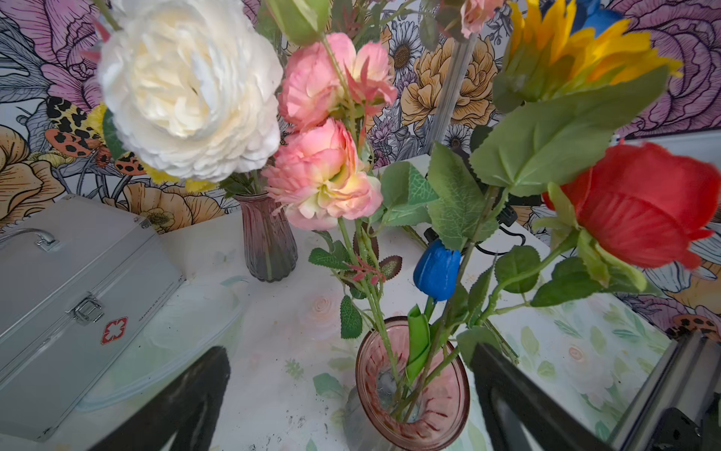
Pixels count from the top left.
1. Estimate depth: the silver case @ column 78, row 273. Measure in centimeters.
I'd estimate 32.2 centimeters.
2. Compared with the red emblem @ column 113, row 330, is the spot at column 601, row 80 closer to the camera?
Yes
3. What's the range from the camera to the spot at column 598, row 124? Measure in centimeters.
That's 12.4 centimeters.
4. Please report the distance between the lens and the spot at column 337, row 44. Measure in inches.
Somewhere near 5.4 inches.
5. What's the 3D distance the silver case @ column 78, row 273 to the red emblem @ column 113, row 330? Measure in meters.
That's roughly 0.107 meters.
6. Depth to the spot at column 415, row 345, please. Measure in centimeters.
Close to 23.4 centimeters.
